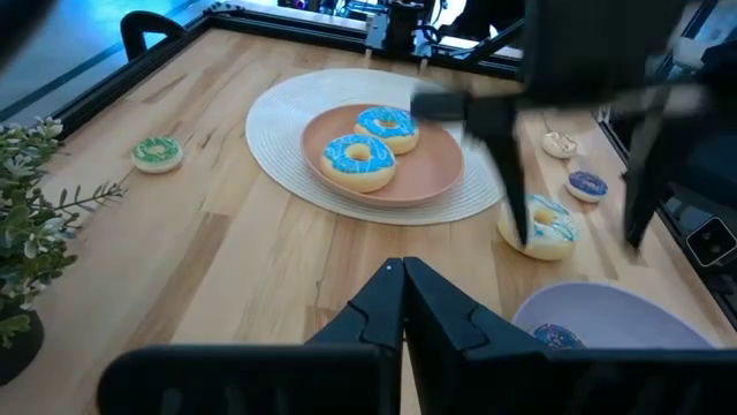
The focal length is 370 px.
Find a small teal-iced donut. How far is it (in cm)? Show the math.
Location: (385, 122)
Endpoints: (363, 112), (416, 141)
Size in pixels = √((416 − 363)² + (141 − 112)²) = 60 px
Real size ≈ 8.0 cm
Depth = focal length × real size / size in pixels = 370 × 8.0 / 60 = 49.3 cm
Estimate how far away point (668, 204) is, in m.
0.488
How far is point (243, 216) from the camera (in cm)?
37.3
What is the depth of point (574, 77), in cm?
18.1
